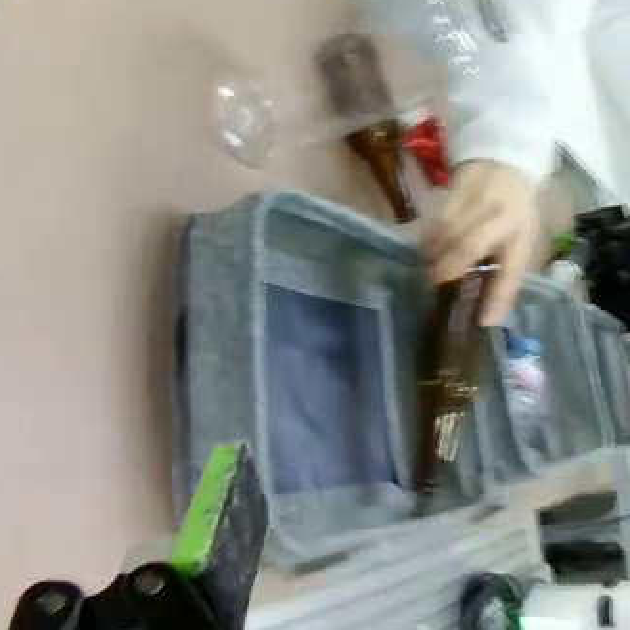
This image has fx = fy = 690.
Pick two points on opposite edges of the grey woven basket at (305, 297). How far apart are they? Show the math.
Actual size ≈ 22.1 cm
Edge pixels: (256, 195), (353, 548)
Apparent size = √((353 - 256)² + (548 - 195)²) = 366 px
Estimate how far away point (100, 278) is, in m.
0.38
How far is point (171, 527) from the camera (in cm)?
37.3
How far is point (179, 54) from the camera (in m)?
0.47
